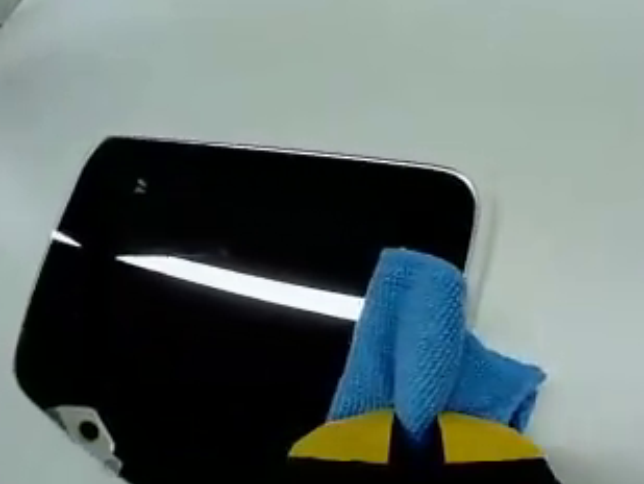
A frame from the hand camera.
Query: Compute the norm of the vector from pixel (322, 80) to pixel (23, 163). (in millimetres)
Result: My estimate is 264 mm.
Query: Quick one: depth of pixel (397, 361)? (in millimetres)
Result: Roughly 112 mm from the viewpoint.
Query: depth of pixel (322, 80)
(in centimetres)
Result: It's roughly 20.5 cm from the lens.
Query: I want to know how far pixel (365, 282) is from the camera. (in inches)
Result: The camera is 5.9 in from pixel (365, 282).
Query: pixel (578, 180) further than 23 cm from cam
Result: Nope
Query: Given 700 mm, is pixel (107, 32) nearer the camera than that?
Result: Yep
